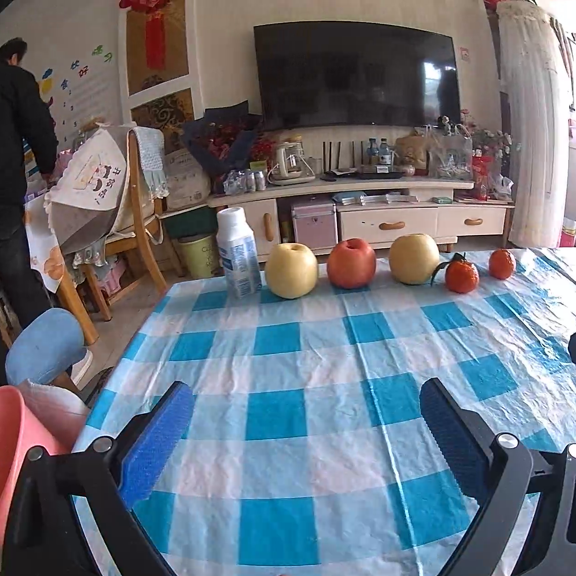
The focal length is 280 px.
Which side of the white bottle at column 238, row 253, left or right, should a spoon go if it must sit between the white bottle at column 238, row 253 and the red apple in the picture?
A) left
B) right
B
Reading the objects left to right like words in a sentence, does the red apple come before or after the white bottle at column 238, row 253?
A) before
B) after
B
